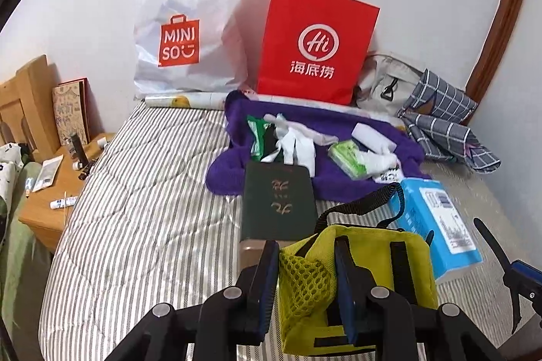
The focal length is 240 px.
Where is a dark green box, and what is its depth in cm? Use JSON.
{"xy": [278, 205], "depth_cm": 24.0}
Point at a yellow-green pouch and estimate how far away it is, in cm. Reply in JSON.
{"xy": [382, 267], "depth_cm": 13.1}
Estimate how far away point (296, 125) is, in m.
0.35
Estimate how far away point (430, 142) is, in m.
0.48
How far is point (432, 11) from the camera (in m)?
0.47
